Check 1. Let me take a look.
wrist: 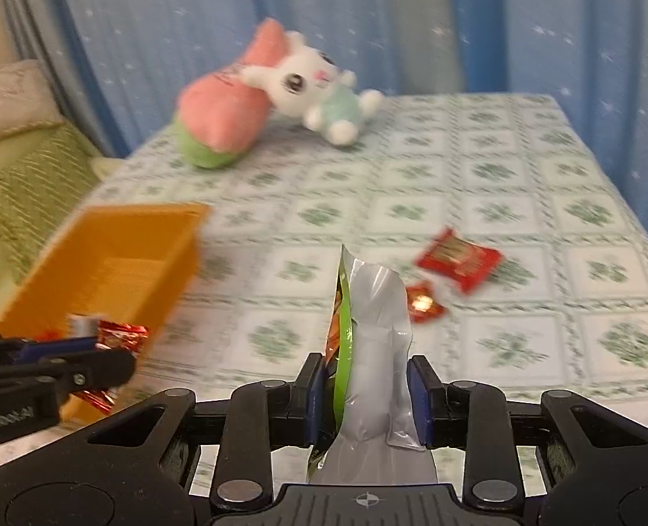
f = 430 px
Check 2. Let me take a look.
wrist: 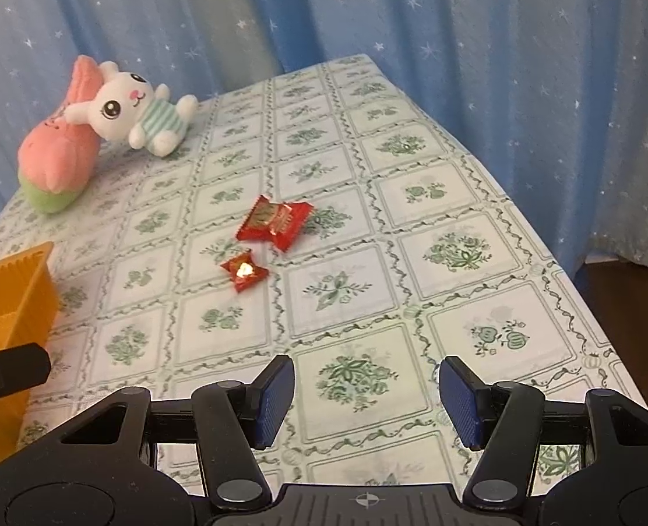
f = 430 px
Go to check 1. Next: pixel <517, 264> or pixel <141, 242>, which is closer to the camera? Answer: pixel <517, 264>
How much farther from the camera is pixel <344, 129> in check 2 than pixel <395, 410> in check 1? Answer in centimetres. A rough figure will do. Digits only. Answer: 41
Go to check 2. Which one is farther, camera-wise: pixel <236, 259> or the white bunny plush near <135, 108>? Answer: white bunny plush near <135, 108>
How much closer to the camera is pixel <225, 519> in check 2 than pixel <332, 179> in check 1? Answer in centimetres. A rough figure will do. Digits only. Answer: 51
